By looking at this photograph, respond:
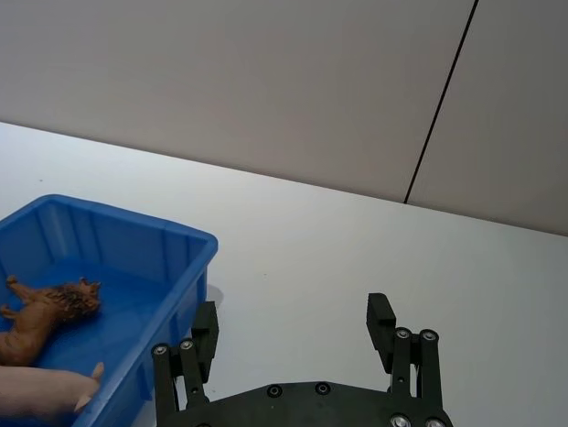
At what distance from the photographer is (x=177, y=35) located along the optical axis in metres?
0.487

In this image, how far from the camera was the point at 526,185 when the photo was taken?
1.652 ft

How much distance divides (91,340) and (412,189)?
0.452 meters

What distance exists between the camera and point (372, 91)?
1.571 ft

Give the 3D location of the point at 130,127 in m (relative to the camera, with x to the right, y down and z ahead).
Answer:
(-0.246, -0.137, 0.573)

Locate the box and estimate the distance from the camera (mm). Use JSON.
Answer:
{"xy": [128, 224], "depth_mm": 325}

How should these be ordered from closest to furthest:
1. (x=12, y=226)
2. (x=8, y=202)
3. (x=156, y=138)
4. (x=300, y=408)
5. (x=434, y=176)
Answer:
(x=300, y=408) → (x=12, y=226) → (x=8, y=202) → (x=434, y=176) → (x=156, y=138)

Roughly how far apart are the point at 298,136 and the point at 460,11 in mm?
248

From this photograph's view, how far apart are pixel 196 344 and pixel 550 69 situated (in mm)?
503

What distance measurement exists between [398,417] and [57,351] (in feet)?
0.934

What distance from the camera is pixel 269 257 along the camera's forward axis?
416 millimetres

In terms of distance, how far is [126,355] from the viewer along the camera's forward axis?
21.4cm

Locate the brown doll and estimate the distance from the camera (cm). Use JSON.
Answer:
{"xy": [45, 307], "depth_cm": 28.2}

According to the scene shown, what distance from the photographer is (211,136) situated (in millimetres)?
556

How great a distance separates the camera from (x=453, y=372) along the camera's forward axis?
1.043 ft

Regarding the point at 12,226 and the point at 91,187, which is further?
the point at 91,187

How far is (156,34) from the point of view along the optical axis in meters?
0.491

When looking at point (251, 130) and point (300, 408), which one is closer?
point (300, 408)

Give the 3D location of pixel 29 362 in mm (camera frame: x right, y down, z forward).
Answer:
(-188, 110, 262)
